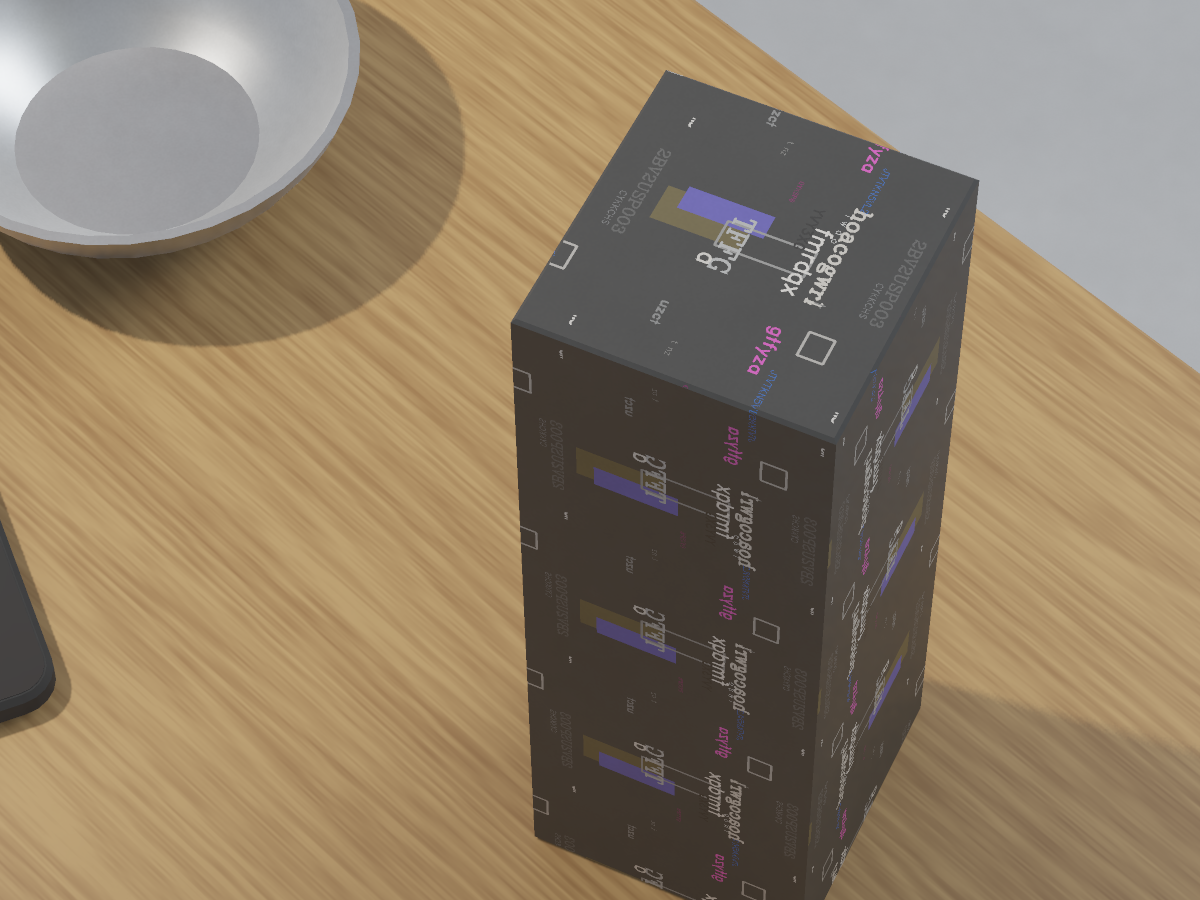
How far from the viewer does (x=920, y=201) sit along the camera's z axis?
2.509 ft

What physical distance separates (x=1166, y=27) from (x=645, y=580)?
1.241 m

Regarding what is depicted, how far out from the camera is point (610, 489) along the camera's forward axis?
2.557 ft

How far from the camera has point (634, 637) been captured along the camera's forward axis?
0.821 m

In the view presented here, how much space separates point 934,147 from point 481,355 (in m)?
0.969

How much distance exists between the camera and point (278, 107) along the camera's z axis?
40.84 inches

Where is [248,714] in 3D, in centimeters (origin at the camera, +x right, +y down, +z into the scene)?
(-8.6, 6.5, 93.5)

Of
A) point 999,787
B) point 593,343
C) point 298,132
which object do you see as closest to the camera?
point 593,343

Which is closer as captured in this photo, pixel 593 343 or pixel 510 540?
pixel 593 343

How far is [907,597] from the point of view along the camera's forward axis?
86.2 cm

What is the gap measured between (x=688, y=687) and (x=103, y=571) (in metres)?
0.197

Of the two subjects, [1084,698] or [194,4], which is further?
[194,4]

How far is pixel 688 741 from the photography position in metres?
0.845

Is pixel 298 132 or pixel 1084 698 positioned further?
pixel 298 132

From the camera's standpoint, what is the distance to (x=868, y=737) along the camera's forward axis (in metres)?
0.880

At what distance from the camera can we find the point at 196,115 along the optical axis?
104.2 cm

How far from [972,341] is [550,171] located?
0.411ft

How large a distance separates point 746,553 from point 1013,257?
0.263 meters

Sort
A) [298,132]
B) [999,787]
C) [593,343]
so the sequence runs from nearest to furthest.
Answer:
[593,343], [999,787], [298,132]

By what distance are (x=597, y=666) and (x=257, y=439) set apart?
0.177 m

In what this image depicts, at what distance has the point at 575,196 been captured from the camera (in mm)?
1029

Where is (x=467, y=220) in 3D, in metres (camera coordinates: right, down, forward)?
(-0.036, -0.062, 1.024)

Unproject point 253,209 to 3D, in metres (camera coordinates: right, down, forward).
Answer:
(-0.089, -0.062, 0.983)
